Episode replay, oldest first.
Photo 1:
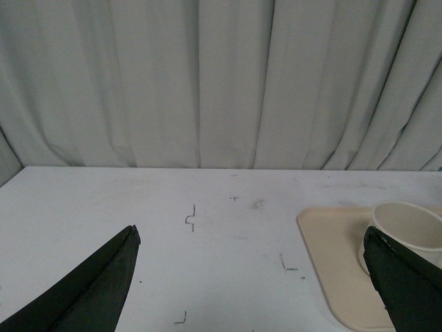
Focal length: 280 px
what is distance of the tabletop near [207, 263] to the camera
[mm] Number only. 403
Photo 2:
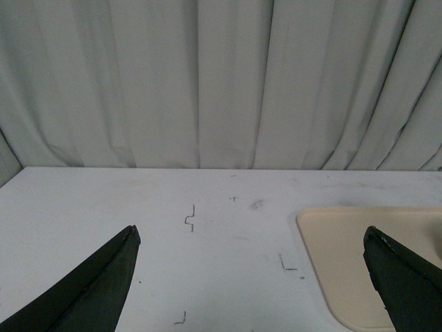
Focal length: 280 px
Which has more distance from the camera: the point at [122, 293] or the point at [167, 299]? point at [167, 299]
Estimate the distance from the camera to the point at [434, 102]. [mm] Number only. 515
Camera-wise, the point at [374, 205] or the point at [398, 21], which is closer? point at [398, 21]
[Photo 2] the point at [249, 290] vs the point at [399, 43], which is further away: point at [399, 43]
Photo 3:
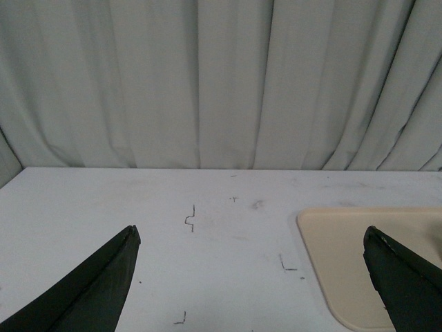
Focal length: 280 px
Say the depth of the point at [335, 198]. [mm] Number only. 543
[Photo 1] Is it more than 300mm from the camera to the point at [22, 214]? yes
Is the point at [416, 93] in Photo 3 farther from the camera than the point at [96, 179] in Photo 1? no
